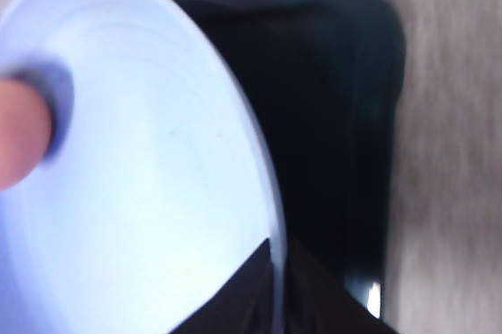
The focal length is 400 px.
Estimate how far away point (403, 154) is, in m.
0.119
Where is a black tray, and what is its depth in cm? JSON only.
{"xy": [343, 119], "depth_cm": 12.3}
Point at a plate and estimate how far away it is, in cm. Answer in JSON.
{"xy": [148, 190], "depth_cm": 16.4}
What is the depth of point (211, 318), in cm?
7.7
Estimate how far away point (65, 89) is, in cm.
17.7
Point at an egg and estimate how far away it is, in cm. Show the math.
Pixel: (16, 134)
Opposite edges: (20, 81), (20, 180)
Apparent size = 180 − 81 = 99 px
Physical size ≈ 4.3 cm
Depth = focal length × physical size ÷ apparent size = 400 × 4.3 ÷ 99 = 17.4 cm
